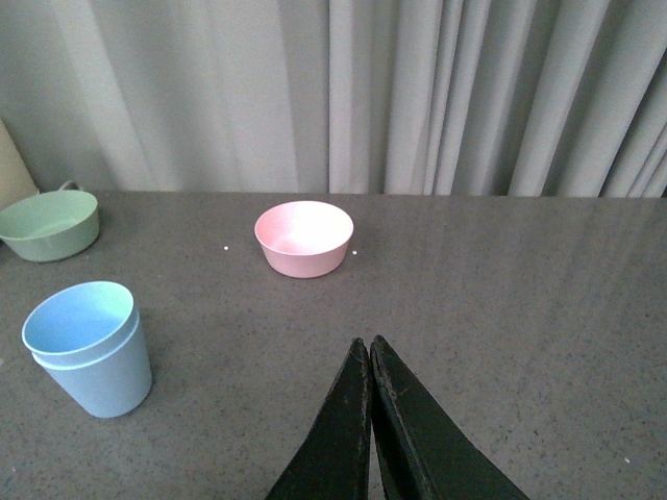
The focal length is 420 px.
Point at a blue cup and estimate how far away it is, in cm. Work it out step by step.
Pixel: (84, 333)
Opposite edges: (52, 296), (147, 391)
Span in pixels = √((147 − 52)² + (391 − 296)²) = 134 px
True span ≈ 10.9 cm
Depth = focal length × true span ÷ span in pixels = 420 × 10.9 ÷ 134 = 34.2 cm
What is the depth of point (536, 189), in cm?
67.2
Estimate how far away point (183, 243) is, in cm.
56.1
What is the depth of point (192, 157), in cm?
66.8
